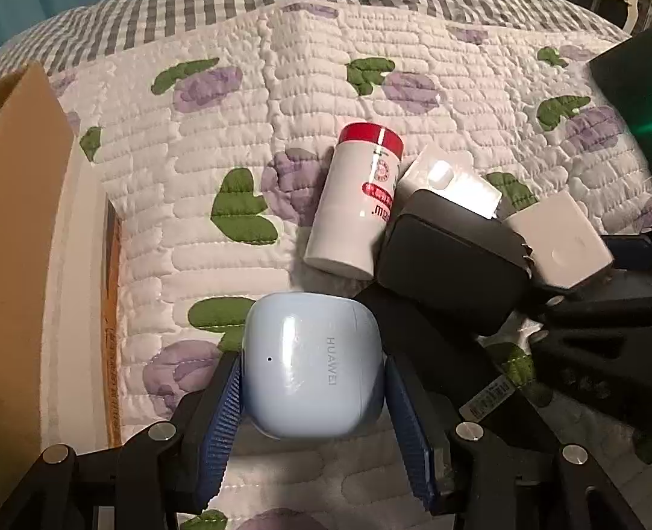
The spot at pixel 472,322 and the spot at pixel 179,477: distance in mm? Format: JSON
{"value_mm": 139}
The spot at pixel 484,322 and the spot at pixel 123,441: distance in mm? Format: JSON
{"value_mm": 171}
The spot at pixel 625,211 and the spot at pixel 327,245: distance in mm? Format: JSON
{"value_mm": 175}
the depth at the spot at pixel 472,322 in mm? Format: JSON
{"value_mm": 161}
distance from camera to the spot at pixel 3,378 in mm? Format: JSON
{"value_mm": 63}
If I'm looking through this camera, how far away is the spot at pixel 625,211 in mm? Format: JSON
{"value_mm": 161}
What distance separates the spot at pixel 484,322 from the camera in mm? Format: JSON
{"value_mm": 159}
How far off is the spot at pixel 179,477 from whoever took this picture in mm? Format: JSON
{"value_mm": 64}
